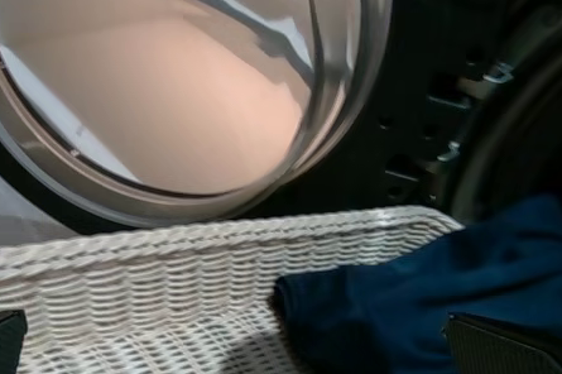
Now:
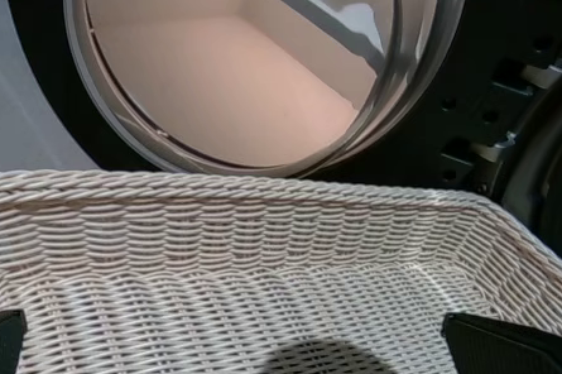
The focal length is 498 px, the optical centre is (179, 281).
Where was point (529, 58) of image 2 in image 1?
[463, 70]
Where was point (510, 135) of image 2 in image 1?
[453, 145]
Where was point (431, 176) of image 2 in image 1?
[377, 193]
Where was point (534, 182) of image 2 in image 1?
[482, 190]
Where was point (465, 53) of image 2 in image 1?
[397, 69]
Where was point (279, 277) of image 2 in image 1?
[224, 324]
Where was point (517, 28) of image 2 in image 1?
[446, 41]
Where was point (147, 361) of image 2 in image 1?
out of view
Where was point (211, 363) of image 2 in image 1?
out of view
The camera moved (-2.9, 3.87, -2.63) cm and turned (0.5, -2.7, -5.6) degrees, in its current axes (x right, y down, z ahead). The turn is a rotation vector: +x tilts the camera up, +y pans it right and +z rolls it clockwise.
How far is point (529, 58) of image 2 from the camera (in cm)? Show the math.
In image 1: (463, 70)
Lens distortion: too large to triangulate
Depth ≈ 33.6 cm
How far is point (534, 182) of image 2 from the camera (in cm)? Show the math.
In image 1: (482, 190)
Lens distortion: too large to triangulate
Depth ≈ 41.0 cm
